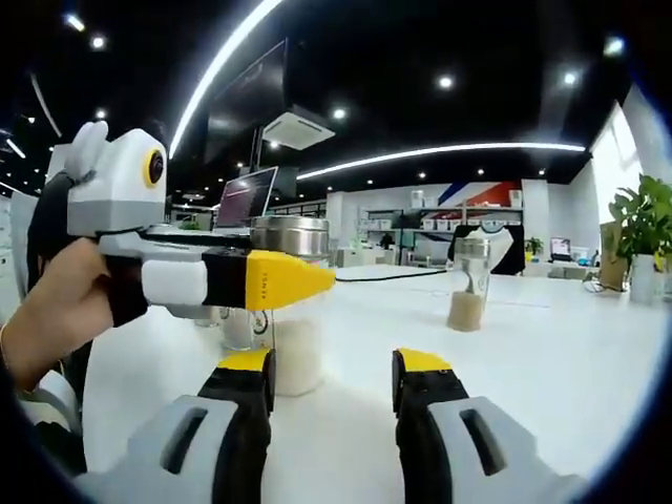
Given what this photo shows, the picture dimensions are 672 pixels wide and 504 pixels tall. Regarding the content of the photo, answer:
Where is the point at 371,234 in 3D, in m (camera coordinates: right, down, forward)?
(0.969, -0.431, 5.679)

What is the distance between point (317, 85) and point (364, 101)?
29.74 inches

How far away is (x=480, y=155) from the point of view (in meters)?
3.758

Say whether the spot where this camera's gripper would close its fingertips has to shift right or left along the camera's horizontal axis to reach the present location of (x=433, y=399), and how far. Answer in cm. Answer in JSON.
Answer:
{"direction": "right", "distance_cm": 2.3}

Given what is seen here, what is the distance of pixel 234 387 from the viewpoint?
0.206ft

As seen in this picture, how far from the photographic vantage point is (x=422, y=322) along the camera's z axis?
0.949ft

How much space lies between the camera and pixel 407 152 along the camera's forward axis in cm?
368.0

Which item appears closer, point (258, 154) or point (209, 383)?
point (209, 383)

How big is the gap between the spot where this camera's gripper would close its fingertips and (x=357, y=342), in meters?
0.114

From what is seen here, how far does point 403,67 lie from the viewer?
1.857 metres

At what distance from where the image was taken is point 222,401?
5.3 cm

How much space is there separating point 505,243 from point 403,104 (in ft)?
9.130

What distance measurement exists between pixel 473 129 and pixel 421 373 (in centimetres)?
427.7

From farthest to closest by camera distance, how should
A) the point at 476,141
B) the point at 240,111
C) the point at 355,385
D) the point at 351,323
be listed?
the point at 476,141 → the point at 240,111 → the point at 351,323 → the point at 355,385

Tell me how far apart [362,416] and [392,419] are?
0.76 inches

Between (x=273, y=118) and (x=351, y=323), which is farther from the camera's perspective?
(x=273, y=118)

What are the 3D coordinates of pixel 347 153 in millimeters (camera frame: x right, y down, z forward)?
(291, -2152, 4544)

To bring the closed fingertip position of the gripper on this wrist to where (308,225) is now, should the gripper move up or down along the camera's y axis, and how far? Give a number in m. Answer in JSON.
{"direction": "up", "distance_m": 0.071}

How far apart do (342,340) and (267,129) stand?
345.9cm

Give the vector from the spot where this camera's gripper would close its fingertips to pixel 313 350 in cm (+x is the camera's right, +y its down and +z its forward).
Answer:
(-2.5, 1.2, 1.1)

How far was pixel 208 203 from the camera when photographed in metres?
5.496

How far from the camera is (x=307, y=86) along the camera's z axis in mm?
2346

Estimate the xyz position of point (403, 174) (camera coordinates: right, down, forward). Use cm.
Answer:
(181.5, -198.7, 530.4)

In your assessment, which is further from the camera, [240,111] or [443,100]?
[443,100]

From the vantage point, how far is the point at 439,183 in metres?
5.011

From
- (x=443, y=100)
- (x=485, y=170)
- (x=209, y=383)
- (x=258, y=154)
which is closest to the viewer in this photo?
(x=209, y=383)

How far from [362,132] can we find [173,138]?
344.2 cm
